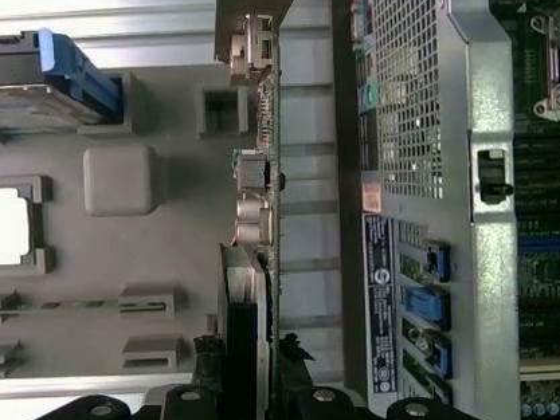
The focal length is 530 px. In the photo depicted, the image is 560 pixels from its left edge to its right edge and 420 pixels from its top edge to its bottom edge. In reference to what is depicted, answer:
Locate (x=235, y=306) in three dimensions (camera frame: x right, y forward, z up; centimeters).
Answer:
(-1.2, 13.7, -2.5)

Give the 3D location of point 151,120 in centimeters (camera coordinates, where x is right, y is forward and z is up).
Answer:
(-8.7, 34.7, 6.1)

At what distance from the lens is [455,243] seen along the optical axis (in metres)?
0.218

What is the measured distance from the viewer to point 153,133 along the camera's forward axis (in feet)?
1.143

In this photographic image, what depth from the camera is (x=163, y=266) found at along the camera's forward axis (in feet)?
1.164

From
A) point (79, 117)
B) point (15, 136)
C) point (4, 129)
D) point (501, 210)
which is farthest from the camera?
point (15, 136)

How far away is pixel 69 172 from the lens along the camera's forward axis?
34.2 cm

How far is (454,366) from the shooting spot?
226mm

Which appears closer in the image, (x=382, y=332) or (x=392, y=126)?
(x=392, y=126)

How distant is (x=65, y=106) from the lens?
0.783 ft

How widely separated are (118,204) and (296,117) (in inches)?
7.13

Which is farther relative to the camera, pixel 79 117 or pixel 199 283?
pixel 199 283

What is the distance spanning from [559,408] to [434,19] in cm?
28.1

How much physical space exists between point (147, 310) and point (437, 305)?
183mm

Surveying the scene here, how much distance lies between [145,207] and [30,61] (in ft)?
0.238

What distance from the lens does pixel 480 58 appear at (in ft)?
0.651

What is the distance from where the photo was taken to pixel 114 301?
1.105 ft

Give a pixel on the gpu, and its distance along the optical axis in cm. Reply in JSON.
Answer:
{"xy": [254, 270], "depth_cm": 14.0}
